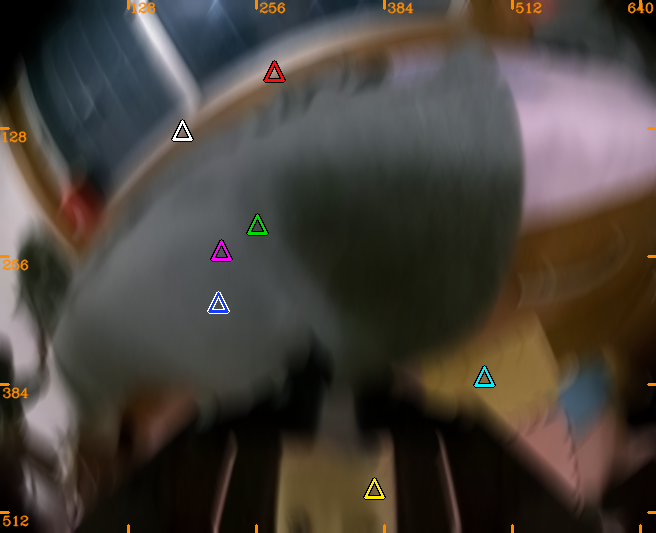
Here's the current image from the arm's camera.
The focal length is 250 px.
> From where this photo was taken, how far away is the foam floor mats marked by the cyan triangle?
Approx. 64.2 centimetres
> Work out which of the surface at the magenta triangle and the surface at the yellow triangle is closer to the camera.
The surface at the magenta triangle
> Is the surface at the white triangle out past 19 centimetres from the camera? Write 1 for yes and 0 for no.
1
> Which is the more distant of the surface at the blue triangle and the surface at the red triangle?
The surface at the red triangle
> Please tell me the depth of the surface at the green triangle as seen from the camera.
Approx. 9.9 centimetres
